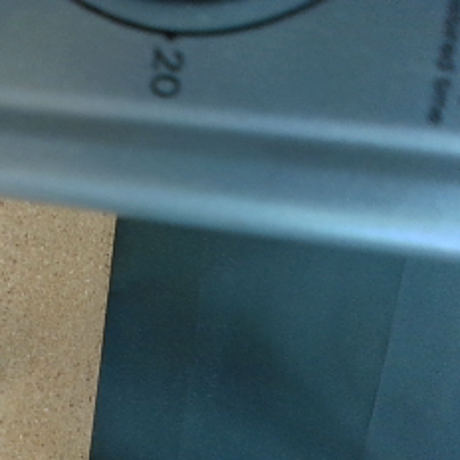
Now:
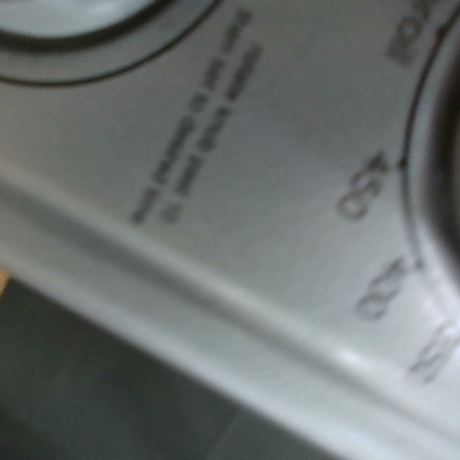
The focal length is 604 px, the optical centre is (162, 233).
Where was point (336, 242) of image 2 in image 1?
out of view
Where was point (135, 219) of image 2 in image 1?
[434, 118]
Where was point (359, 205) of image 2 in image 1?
out of view
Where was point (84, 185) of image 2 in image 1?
[360, 105]
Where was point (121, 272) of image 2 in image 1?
[434, 185]
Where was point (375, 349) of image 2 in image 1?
out of view
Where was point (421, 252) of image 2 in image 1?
out of view
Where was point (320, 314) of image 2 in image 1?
out of view
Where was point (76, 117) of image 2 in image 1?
[329, 36]
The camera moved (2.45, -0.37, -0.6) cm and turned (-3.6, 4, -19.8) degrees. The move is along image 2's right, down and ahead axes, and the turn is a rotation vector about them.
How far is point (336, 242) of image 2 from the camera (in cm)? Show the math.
In image 1: out of view, so can't triangulate
Depth ~ 5.7 cm
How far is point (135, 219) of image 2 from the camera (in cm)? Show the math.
In image 1: (434, 118)
Lens distortion: small
Corrected for the turn = (434, 118) rotated by (3.6, -4, 19.8) degrees = (416, 173)
Disparity in x = 416 - 135 = 281 px
Pixels from centre = 416 - 162 = 254 px
Depth = (focal length * move right - pixels from centre * move ahead) / disparity = (604 * 2.45 - 254 * (-0.6)) / 281 = (1479.8 - (-152.4)) / 281 = 1632.2 / 281 = 5.8 cm
